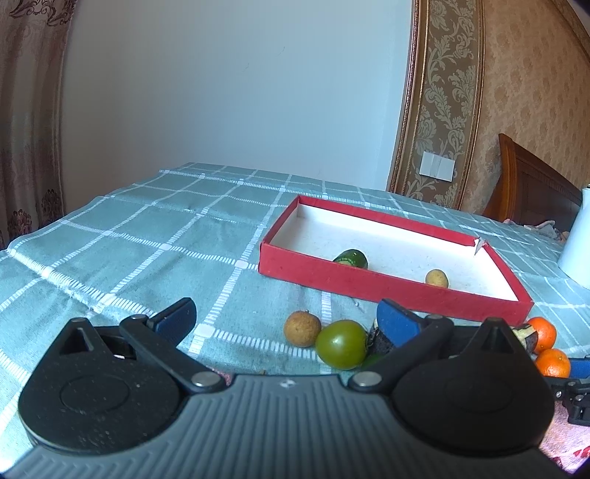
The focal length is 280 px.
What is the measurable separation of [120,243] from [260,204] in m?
0.244

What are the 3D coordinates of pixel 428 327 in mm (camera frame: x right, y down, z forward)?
(51, 34, 86)

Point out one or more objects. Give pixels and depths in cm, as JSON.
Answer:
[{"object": "green tomato", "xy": [342, 345], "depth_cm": 15.8}, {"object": "longan", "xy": [302, 328], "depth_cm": 17.8}]

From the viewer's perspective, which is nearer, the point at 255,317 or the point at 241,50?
the point at 255,317

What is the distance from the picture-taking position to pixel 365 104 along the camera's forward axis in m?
0.839

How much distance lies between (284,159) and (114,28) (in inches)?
31.64

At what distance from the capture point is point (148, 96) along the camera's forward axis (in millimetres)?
746

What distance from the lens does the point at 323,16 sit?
70.6 cm

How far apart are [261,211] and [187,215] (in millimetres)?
118

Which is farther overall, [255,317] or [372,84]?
[372,84]

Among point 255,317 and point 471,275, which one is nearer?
point 255,317

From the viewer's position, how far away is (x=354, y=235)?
0.382 meters

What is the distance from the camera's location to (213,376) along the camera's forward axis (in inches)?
2.43

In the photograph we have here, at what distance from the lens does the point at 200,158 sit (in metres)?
0.861

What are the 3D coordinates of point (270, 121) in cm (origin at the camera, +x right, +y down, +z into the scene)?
(-5.3, -36.6, 84.4)

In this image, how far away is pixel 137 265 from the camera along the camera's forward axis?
0.792 feet

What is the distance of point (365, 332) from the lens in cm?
16.7

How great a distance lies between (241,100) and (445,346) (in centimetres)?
88.8
